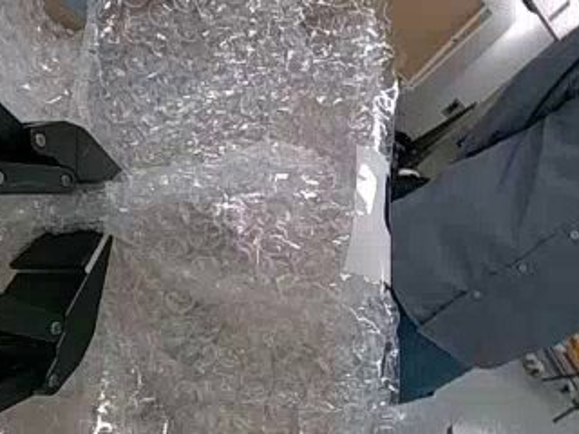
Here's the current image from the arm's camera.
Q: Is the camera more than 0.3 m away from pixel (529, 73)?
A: Yes.
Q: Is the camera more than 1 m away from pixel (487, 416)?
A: Yes.
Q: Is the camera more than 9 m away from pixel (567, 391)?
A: No.
